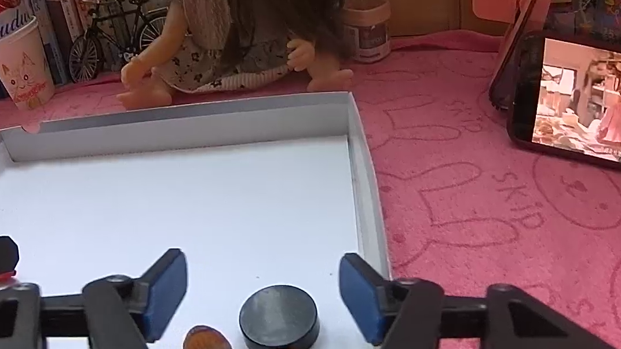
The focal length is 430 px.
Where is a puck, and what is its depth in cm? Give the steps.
Pixel: (280, 315)
Opposite edges: (239, 322), (318, 317)
Size in the image = √((318 − 239)² + (322 − 317)²) = 79 px
True size ≈ 3.3 cm
Depth = focal length × true size / size in the image = 430 × 3.3 / 79 = 18.0 cm
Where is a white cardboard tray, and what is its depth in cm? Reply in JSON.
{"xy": [264, 190], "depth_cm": 26.5}
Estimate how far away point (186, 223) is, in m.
0.249
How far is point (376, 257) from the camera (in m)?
0.179
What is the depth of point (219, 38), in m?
0.400
